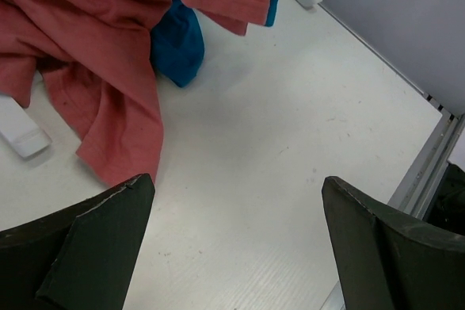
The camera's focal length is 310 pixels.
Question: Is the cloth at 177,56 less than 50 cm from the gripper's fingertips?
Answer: Yes.

